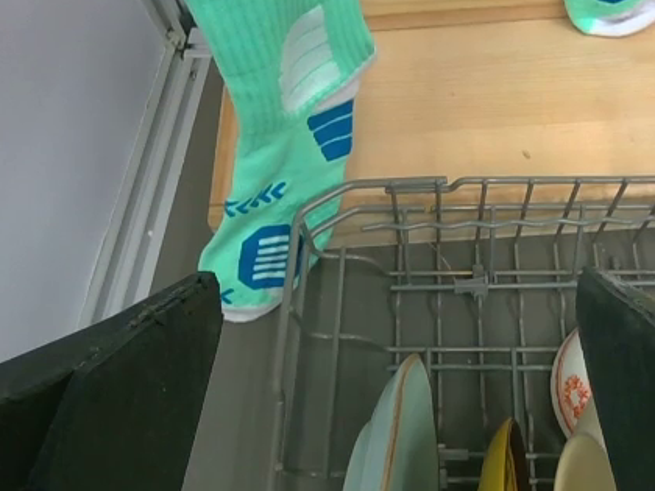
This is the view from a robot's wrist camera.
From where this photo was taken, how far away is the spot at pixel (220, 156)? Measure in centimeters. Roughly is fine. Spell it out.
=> fifty-two centimetres
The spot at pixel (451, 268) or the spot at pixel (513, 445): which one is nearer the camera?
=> the spot at pixel (513, 445)
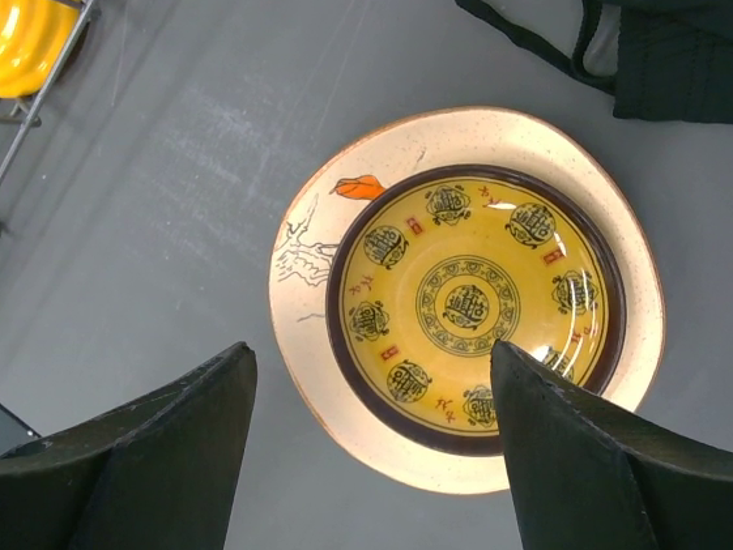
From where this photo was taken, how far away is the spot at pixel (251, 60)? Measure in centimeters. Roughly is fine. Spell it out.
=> thirty-one centimetres
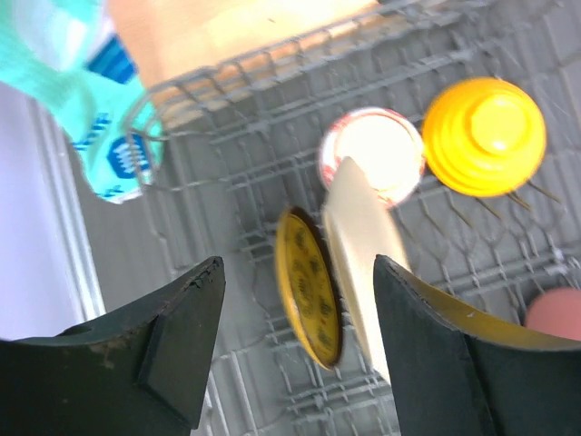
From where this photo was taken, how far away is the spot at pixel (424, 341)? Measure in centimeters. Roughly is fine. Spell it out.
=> nine centimetres
